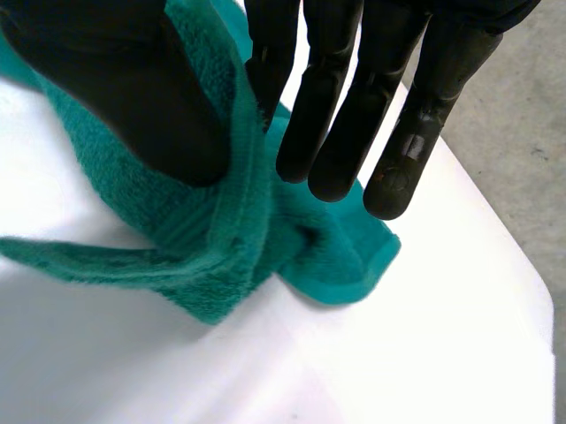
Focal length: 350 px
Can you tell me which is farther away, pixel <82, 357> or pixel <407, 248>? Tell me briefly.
Pixel <407, 248>.

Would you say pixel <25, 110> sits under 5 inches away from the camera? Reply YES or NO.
NO.

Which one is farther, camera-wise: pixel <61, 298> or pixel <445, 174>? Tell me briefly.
Pixel <445, 174> is more distant.

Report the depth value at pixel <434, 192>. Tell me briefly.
Maybe 19.4 inches.

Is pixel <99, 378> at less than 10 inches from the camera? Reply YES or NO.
YES.

